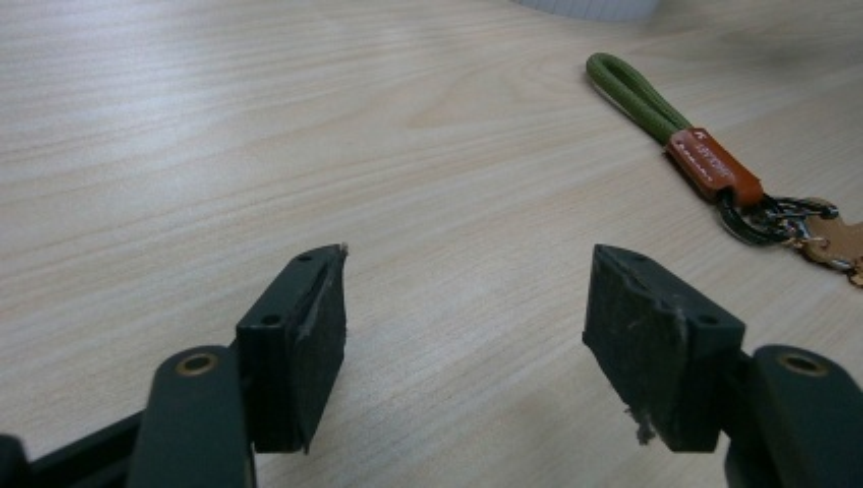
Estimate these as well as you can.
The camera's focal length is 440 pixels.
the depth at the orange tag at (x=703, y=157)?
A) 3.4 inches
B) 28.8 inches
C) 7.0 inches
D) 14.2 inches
C
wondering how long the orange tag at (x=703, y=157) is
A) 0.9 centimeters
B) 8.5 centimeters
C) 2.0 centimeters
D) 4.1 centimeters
D
